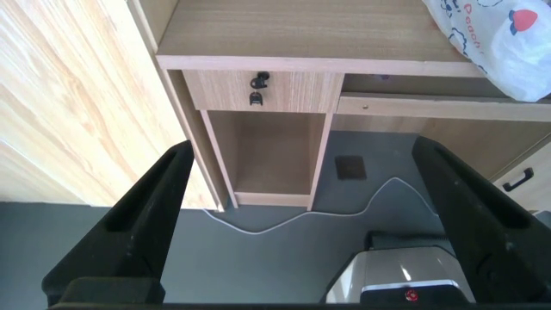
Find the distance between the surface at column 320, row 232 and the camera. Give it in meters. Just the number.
1.035
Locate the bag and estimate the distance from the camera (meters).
column 508, row 43, 0.373 m
